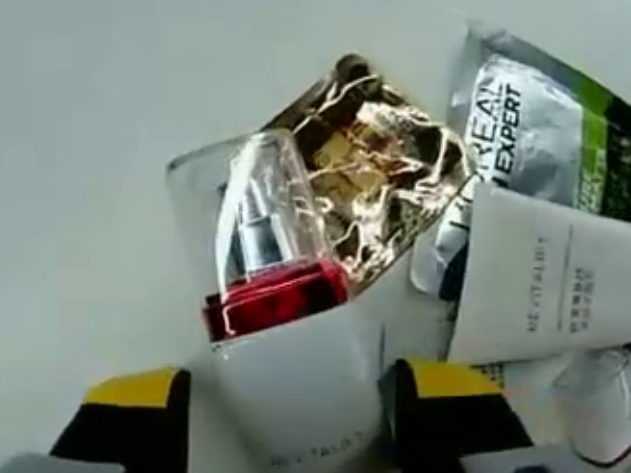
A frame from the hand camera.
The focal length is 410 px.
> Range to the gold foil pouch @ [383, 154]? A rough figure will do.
The camera is separated from the gold foil pouch @ [383, 154] by 14 cm.
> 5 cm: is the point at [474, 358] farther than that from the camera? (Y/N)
Y
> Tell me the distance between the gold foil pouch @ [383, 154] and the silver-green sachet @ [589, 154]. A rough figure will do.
From the gold foil pouch @ [383, 154] to the silver-green sachet @ [589, 154] it is 10 cm.
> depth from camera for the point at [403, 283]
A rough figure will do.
The distance from the camera to the point at [403, 283] is 14 cm.
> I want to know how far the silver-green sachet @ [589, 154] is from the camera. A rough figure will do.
The photo places the silver-green sachet @ [589, 154] at a depth of 15 cm.
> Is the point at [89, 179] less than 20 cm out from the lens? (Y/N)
Y
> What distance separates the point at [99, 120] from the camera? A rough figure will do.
From where the picture was taken, the point at [99, 120] is about 13 cm away.
